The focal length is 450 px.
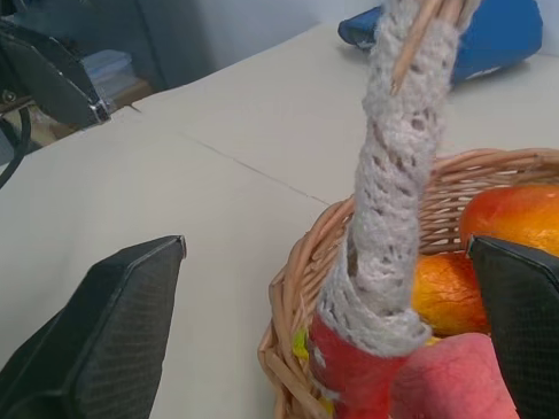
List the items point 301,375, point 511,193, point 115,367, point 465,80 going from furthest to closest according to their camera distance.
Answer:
point 465,80 → point 511,193 → point 301,375 → point 115,367

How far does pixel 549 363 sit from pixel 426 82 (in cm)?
4.8

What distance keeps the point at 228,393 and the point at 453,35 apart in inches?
8.70

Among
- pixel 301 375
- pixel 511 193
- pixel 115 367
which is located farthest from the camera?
pixel 511 193

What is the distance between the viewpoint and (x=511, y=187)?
214mm

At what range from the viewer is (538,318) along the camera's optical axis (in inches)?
2.87

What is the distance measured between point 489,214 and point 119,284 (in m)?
0.18

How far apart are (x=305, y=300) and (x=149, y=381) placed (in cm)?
10.4

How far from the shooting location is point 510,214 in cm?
19.8

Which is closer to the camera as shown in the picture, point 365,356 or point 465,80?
point 365,356

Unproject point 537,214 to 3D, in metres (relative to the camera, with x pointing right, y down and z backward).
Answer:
(0.113, 0.002, -0.191)

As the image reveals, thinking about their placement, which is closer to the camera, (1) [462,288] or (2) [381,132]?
(2) [381,132]

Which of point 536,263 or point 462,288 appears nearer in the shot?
point 536,263

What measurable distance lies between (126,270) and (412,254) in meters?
0.05

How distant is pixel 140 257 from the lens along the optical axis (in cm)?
8.2

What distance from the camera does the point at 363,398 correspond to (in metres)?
0.09

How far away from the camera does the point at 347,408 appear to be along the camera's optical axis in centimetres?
9.5

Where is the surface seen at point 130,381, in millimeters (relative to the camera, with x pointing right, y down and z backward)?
(-23, 27, -71)

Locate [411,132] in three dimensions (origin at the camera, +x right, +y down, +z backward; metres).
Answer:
(0.021, -0.012, -0.070)

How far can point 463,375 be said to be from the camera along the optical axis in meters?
0.15

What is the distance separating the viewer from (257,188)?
416mm

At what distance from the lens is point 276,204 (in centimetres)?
38.7
